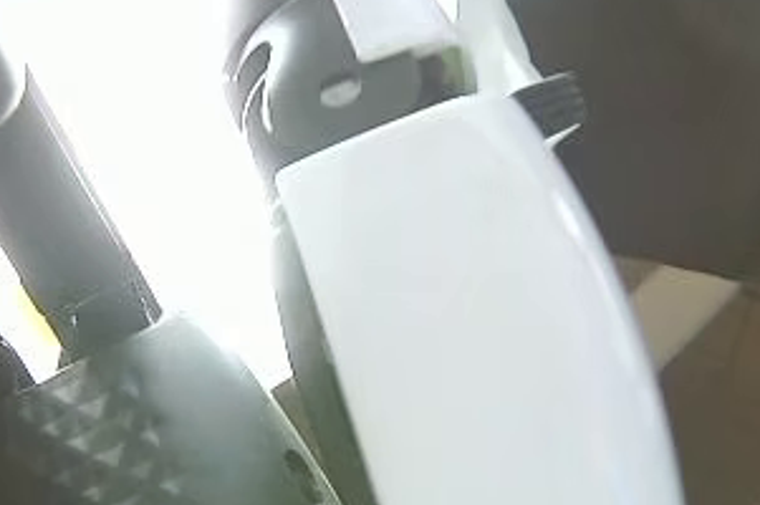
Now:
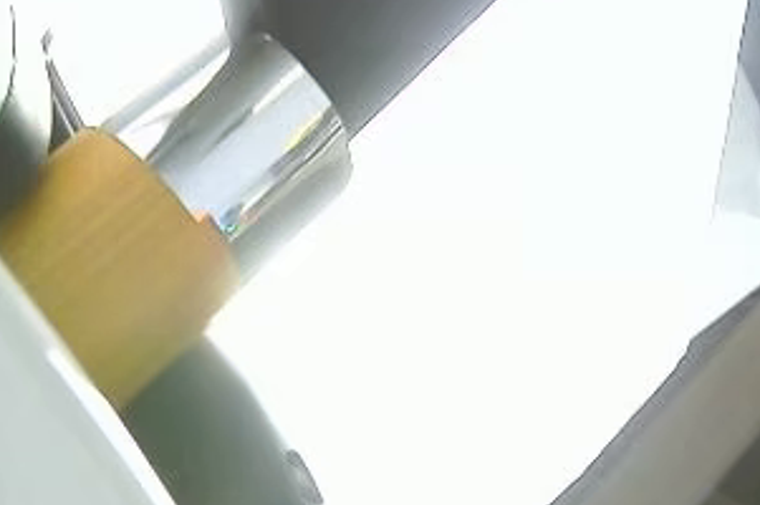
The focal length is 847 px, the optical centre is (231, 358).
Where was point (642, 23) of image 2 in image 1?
out of view
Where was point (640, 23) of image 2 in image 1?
out of view
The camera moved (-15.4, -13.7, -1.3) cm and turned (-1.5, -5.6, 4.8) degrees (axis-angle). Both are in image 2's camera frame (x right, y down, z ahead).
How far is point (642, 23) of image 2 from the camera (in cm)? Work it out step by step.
Match in image 1: out of view, so can't triangulate
Depth ≈ 46.2 cm
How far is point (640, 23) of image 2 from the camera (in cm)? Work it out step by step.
Match in image 1: out of view, so can't triangulate
Depth ≈ 46.1 cm
